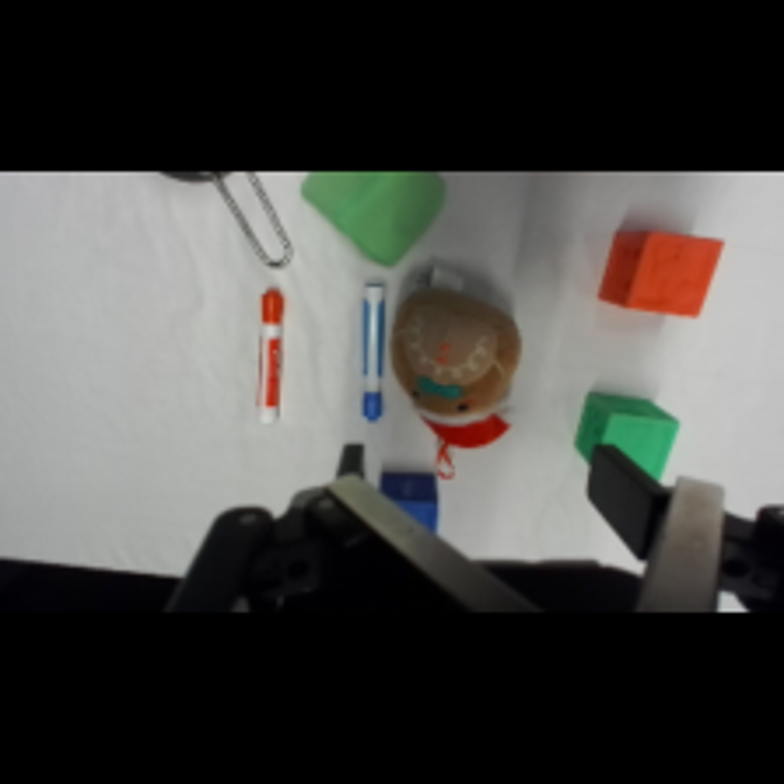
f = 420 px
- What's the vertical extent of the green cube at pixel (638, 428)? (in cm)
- 5.7 cm
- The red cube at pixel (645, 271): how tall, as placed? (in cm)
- 5.3 cm
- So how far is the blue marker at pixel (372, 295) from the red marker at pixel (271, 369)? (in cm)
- 11.2 cm
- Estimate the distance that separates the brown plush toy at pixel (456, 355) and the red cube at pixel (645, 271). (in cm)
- 14.8 cm
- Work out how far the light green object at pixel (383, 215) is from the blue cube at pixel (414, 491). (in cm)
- 23.6 cm
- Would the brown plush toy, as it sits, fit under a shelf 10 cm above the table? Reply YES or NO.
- YES
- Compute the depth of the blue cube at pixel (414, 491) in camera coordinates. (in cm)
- 38.8 cm
